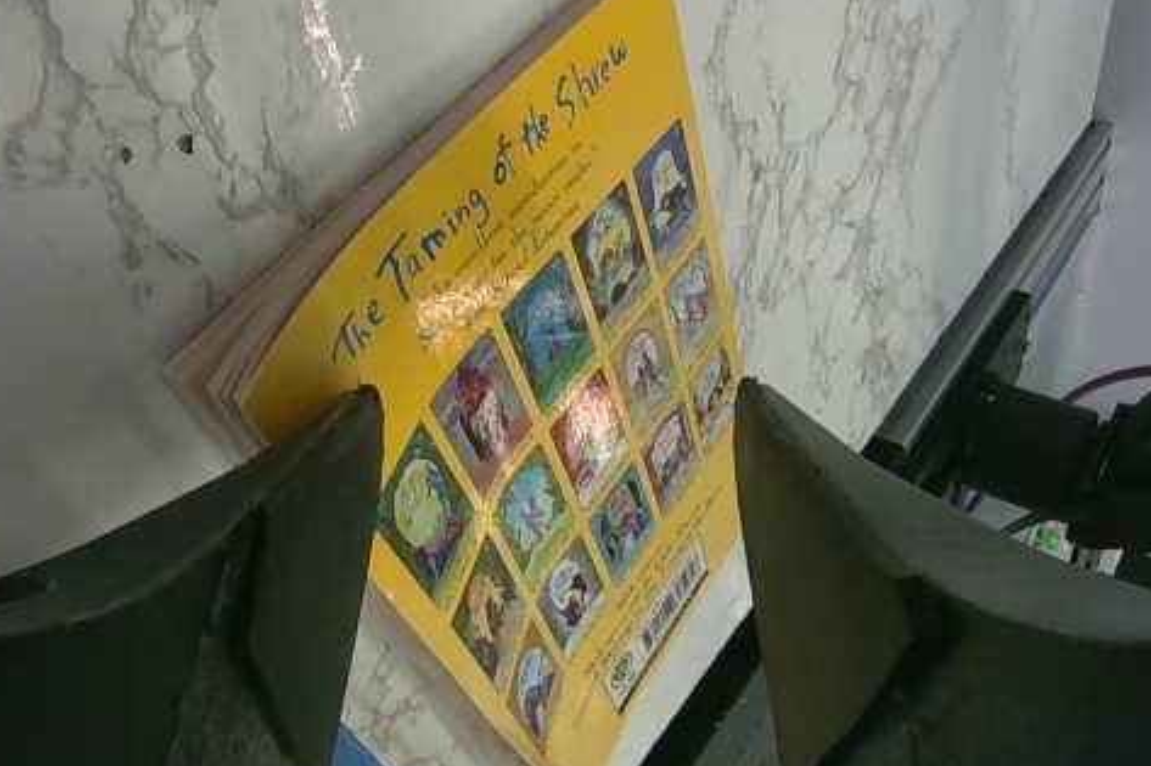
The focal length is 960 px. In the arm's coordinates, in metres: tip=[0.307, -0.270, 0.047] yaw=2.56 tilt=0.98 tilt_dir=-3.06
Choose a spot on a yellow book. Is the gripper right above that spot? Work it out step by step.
Yellow book: at (517, 280)
Spot straight below the gripper: (426, 359)
Offset right in the picture ≈ 0.027 m
Offset up in the picture ≈ 0.007 m
Picture right, in the arm's axes = (cos(yaw), sin(yaw)) = (cos(2.56), sin(2.56)) = (-0.836, 0.549)
Picture up, in the arm's axes = (-sin(yaw), cos(yaw)) = (-0.549, -0.836)
Move = offset right * picture right + offset up * picture up = 0.027 * (-0.836, 0.549) + 0.007 * (-0.549, -0.836) = (-0.026, 0.009) m
New position = tip + move = (0.307, -0.270) + (-0.026, 0.009) = (0.281, -0.261) m
Length of the move = sqrt((-0.026)^2 + 0.009^2) = 0.028 m
Lined up (within 0.02 m)? 0.028 >= 0.02, so no
